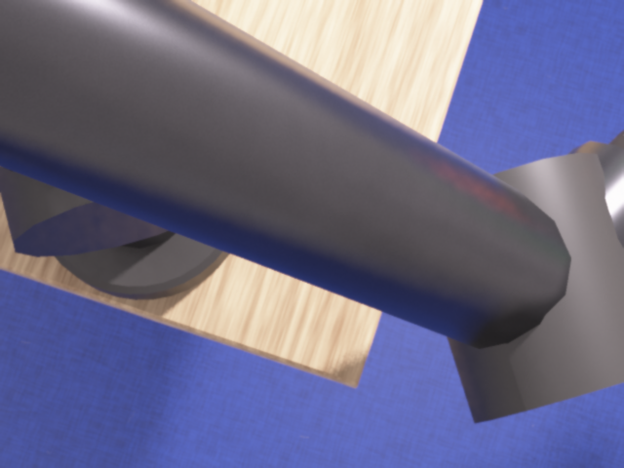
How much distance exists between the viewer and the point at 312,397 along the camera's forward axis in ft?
4.775

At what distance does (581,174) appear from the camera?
0.488m

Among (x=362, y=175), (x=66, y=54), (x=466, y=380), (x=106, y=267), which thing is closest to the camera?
(x=66, y=54)

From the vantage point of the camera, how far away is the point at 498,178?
468mm

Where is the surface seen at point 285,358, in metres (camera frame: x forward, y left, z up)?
(0.645, 0.016, -0.074)

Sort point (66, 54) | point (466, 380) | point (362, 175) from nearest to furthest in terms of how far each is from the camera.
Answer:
point (66, 54) < point (362, 175) < point (466, 380)

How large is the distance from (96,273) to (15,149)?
31.6 cm

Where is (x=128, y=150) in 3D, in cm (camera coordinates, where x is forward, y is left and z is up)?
(31.9, 5.4, 2.5)

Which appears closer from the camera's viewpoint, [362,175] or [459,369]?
[362,175]

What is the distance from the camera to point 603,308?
471 millimetres

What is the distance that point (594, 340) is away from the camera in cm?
46.7

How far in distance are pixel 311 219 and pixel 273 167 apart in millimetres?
28

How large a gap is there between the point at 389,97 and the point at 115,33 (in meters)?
0.387

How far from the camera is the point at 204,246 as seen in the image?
62.2cm

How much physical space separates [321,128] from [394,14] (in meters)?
0.343

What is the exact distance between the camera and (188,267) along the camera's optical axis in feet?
2.032

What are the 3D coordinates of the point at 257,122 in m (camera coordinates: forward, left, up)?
(0.343, 0.017, 0.036)

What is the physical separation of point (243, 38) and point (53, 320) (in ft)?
3.864

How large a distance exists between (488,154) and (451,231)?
1.130 meters

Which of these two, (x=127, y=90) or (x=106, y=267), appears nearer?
(x=127, y=90)

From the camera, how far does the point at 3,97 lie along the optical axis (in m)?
0.291

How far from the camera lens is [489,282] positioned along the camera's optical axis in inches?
17.23
